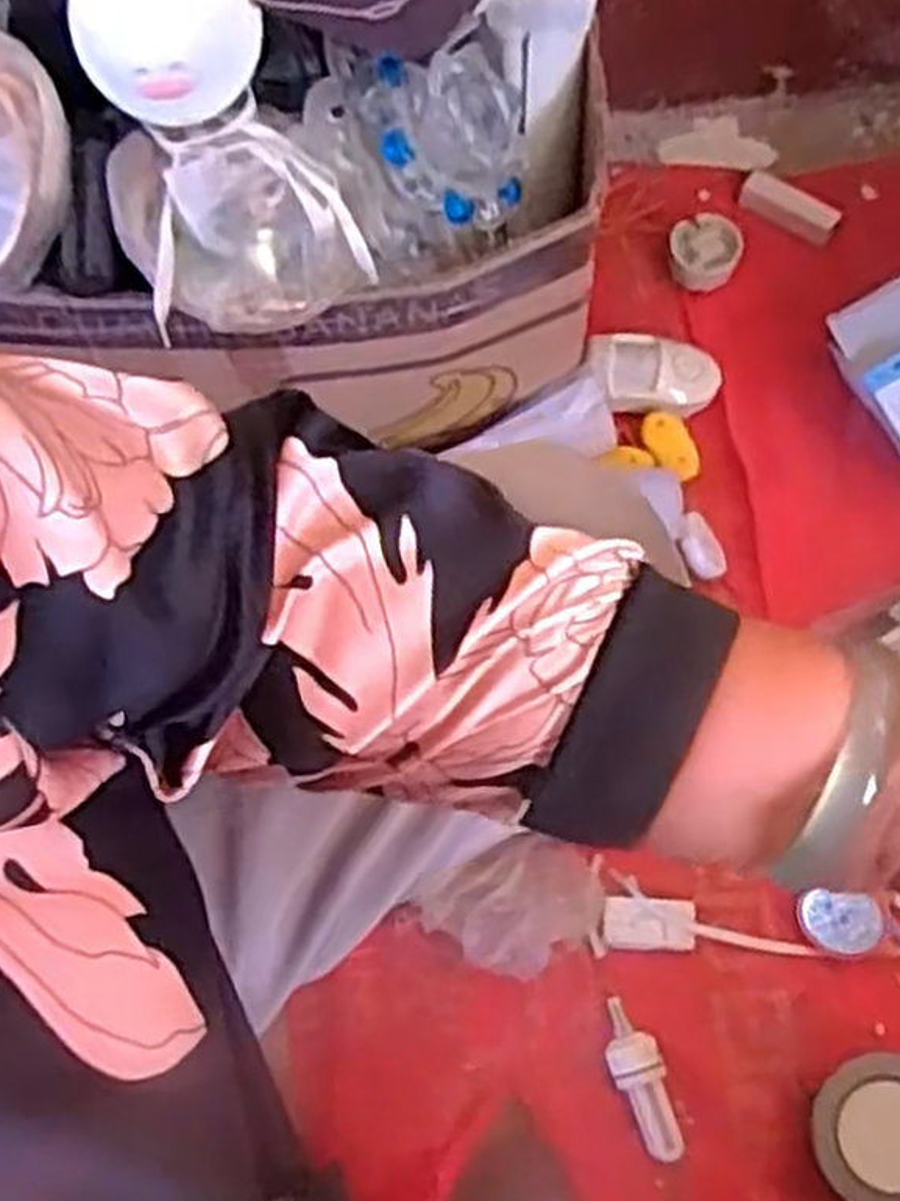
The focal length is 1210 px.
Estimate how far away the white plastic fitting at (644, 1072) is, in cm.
79.1
